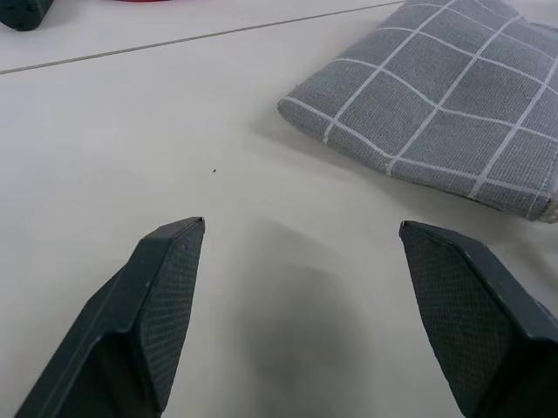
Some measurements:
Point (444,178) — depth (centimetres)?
Somewhere near 14.4 centimetres.
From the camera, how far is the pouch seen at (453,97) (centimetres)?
It's about 16.9 centimetres away.
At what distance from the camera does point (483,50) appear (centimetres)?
18.3 centimetres, roughly.
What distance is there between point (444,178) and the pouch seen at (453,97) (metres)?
About 0.053 metres apart.
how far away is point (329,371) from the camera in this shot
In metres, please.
Looks like 0.105 metres.
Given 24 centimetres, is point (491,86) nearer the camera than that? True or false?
True.
